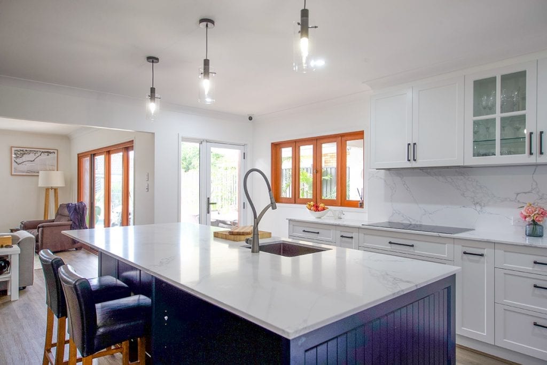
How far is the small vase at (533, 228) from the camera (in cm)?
266.6
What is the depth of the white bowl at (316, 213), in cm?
411.7
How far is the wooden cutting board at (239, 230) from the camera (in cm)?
248.4
